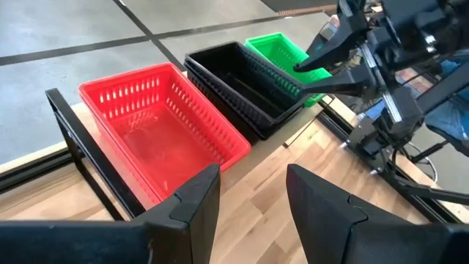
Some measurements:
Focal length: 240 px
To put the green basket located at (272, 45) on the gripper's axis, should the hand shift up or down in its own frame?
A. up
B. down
A
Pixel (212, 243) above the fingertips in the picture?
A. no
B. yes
A
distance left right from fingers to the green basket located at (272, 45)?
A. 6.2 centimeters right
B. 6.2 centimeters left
A
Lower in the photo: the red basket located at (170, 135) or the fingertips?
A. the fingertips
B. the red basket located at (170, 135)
A
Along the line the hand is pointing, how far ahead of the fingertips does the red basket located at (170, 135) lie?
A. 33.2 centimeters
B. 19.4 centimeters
B
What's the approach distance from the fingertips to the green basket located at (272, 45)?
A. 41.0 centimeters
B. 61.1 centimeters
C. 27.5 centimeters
A
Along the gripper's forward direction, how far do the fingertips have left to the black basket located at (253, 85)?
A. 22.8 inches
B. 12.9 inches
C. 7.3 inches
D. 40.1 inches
B
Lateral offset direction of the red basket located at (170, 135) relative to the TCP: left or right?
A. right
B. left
B
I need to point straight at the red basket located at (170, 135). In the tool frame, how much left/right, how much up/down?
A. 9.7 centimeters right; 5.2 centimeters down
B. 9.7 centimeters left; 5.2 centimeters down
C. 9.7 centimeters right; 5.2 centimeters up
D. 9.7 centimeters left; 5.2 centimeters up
B
